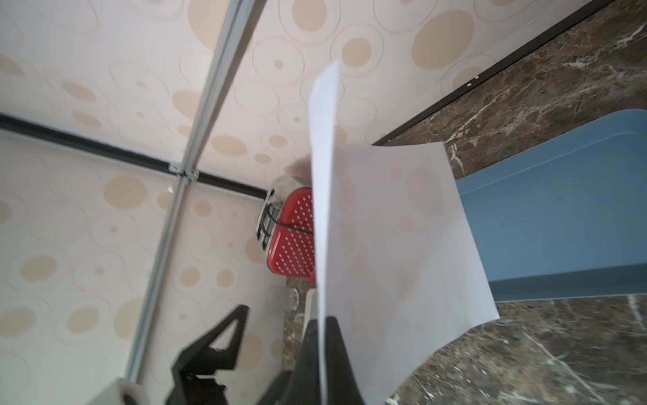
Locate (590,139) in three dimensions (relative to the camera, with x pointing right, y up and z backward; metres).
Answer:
(0.354, 0.075, -0.298)

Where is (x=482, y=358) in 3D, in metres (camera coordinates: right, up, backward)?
(0.247, -0.227, -0.349)

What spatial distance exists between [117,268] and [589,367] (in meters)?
0.984

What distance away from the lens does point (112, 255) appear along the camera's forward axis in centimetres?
65.1

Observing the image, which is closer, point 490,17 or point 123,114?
point 490,17

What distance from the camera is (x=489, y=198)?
0.384 m

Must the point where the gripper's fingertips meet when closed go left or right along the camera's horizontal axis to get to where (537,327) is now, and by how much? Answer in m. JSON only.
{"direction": "right", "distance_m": 0.295}

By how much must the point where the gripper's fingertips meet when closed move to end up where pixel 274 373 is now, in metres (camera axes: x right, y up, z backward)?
(-0.176, -0.534, -0.727)

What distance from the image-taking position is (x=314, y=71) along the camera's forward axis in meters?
0.481

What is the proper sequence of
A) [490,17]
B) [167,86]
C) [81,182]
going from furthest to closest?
[81,182], [167,86], [490,17]

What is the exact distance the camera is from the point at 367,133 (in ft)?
2.147

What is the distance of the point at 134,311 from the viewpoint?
0.646 meters

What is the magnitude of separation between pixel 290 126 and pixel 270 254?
12.99 inches

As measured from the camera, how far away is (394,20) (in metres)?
0.392

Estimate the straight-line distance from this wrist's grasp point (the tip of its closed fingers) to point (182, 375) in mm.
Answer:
231

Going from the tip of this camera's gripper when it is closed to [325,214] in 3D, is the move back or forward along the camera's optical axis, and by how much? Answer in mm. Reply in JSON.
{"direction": "back", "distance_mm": 20}

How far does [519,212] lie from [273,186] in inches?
21.97

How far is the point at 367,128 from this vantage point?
63.5 cm

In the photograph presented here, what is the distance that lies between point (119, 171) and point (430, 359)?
3.147 feet

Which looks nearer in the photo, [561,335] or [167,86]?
[561,335]

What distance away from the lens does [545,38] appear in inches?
15.15

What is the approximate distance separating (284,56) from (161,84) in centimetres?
28.2

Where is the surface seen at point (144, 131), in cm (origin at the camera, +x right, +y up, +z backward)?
(-50.2, 18.3, -63.7)

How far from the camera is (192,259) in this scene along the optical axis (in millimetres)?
768

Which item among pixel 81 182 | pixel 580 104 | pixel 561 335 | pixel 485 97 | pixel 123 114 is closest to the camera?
pixel 561 335

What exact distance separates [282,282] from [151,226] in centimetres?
48.6

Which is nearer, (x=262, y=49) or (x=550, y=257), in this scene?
(x=550, y=257)
